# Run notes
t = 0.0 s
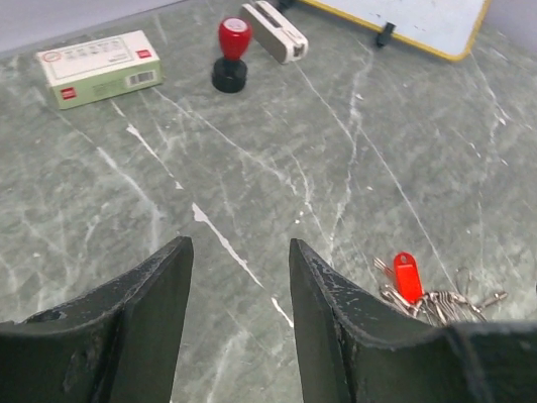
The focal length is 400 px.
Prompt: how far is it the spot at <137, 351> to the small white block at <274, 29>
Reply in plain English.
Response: A straight line from the spot at <137, 351> to the small white block at <274, 29> would be 47.6 cm long.

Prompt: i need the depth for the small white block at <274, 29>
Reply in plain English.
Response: Along the camera's viewing axis, the small white block at <274, 29> is 49.1 cm out.

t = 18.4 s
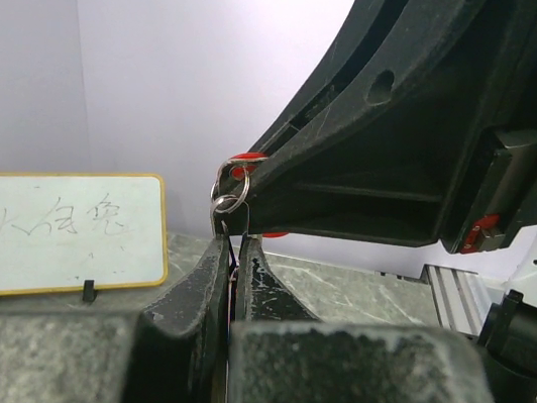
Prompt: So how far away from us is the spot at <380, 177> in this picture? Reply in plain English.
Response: The distance from the camera to the spot at <380, 177> is 12.8 cm.

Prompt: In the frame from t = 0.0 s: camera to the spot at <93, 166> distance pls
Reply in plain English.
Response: The distance between the lens and the spot at <93, 166> is 36.7 cm.

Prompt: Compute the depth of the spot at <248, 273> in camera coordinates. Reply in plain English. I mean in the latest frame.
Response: The spot at <248, 273> lies at roughly 10.6 cm from the camera.

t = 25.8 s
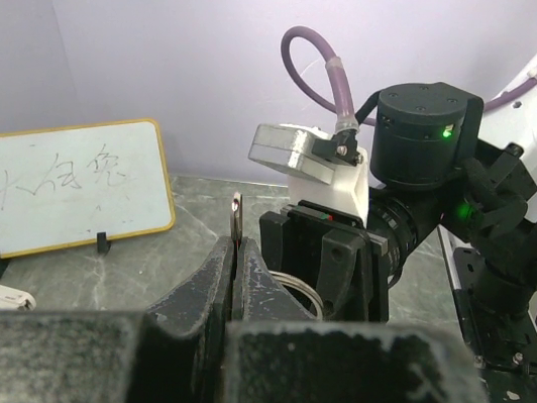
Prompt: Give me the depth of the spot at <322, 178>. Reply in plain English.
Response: From the look of it, the spot at <322, 178> is 23.3 cm from the camera.

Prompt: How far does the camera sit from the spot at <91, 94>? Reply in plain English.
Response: The depth at the spot at <91, 94> is 79.2 cm.

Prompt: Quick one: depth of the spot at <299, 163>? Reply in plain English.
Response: The distance from the camera to the spot at <299, 163> is 21.9 cm.

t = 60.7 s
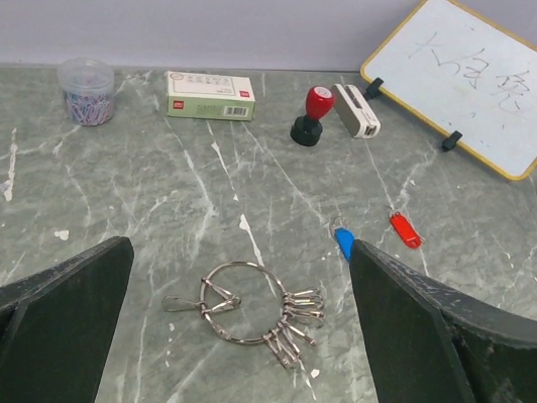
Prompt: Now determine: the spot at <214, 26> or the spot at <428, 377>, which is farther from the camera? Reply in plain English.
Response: In this photo, of the spot at <214, 26> and the spot at <428, 377>, the more distant one is the spot at <214, 26>.

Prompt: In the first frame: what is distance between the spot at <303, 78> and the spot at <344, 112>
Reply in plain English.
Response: The spot at <303, 78> and the spot at <344, 112> sit about 7.0 cm from each other.

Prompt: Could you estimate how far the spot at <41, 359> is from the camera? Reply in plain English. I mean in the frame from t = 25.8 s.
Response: The z-distance from the camera to the spot at <41, 359> is 3.3 cm.

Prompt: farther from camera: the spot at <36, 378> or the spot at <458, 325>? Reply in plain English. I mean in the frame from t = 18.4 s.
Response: Ranking the spot at <36, 378> and the spot at <458, 325> by depth, the farther comes out as the spot at <458, 325>.

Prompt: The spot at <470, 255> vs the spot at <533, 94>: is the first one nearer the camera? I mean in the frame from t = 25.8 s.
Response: No

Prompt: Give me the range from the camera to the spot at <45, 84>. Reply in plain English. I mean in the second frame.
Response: The camera is separated from the spot at <45, 84> by 69.5 cm.

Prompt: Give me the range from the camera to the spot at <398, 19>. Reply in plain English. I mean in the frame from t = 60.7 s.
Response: The depth of the spot at <398, 19> is 69.4 cm.

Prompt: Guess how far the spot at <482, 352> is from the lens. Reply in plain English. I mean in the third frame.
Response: The z-distance from the camera to the spot at <482, 352> is 45.5 cm.

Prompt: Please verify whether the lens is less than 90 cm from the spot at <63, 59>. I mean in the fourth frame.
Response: Yes

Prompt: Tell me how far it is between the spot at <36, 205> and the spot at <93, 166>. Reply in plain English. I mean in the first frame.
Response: Measured in 3D, the distance from the spot at <36, 205> to the spot at <93, 166> is 6.0 cm.

